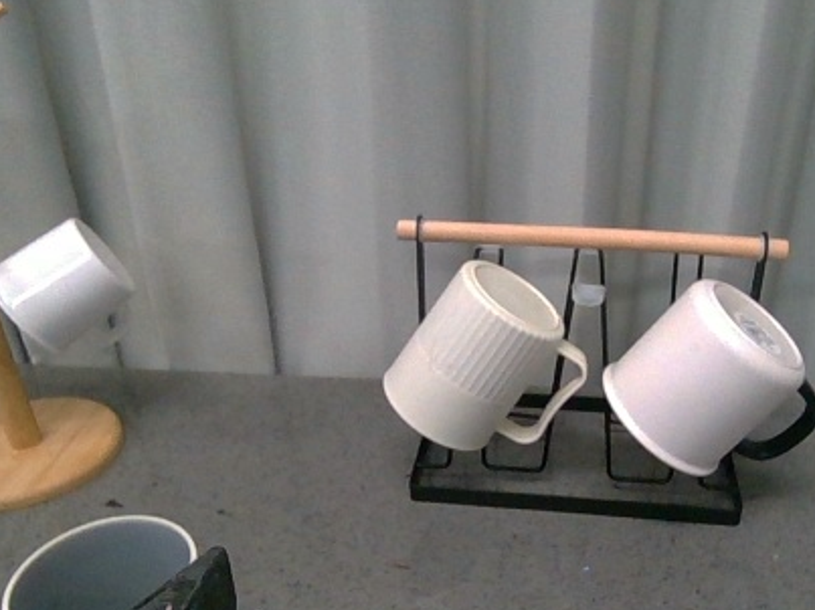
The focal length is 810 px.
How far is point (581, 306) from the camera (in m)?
0.507
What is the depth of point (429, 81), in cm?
57.7
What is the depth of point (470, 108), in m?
0.606
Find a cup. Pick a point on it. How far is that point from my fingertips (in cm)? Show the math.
Where the fingertips would meet: at (546, 570), depth ~ 10.0 cm
Cup: at (488, 340), depth ~ 46.9 cm
Ahead = object depth - fingertip depth = 46.9 - 10.0 = 36.9 cm
Right of the fingertips ~ -0.5 cm
Down from the fingertips ~ -5.1 cm
Total distance = sqrt(ahead**2 + right**2 + down**2) = sqrt(36.9**2 + (-0.5)**2 + (-5.1)**2) = 37.3 cm
